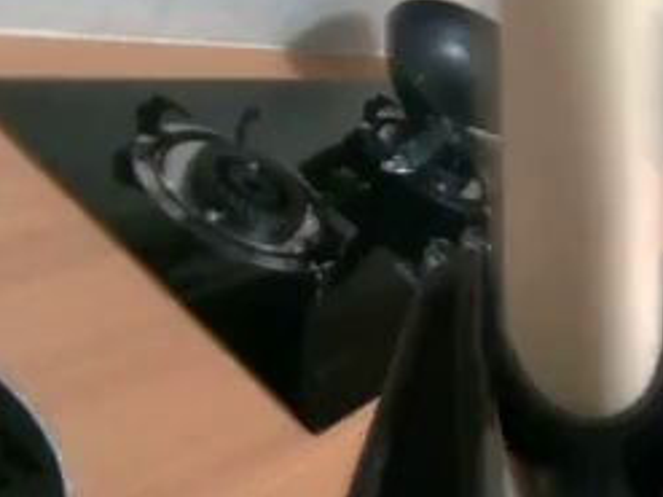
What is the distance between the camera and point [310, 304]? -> About 789 millimetres.
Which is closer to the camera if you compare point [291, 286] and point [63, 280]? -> Point [63, 280] is in front.
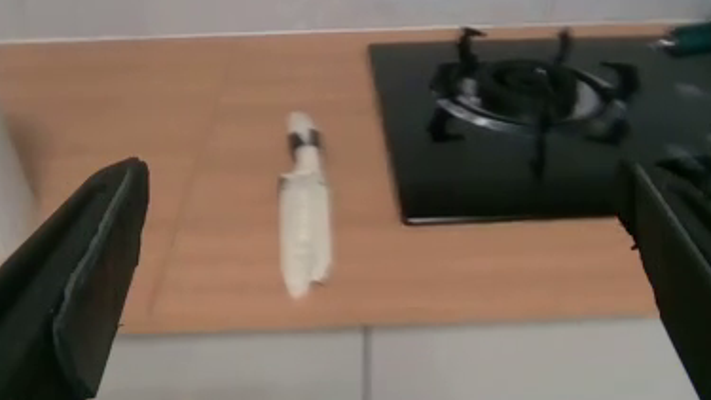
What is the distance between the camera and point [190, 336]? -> About 443 millimetres.
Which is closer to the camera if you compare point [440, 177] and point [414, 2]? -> Point [440, 177] is in front.
